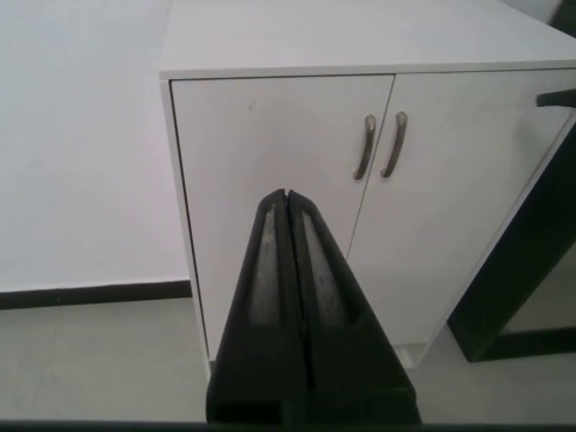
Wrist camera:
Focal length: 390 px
Tell me how far into the scene the handles at (369, 147) sits, measured from the camera.
Answer:
55.4 cm
Tell me how far into the scene the surface at (91, 270) sits, measured from the camera.
Answer:
108.5 cm
Tell me how far into the scene the cabinet at (280, 156) sits, measured from the camera.
Answer:
54.8 cm
Tell me how far into the scene the surface at (213, 160) sits, measured from the camera.
Answer:
52.6 cm
Tell me how far into the scene the surface at (37, 292) sits, measured from the camera.
Answer:
108.9 cm
Tell me how far into the scene the surface at (486, 274) sits, measured from the camera.
Answer:
104.7 cm
How far is the surface at (82, 357) from me, looking through this camera?
Answer:
105.7 cm
What's the depth to the surface at (225, 55)?
Answer:
46.8 cm
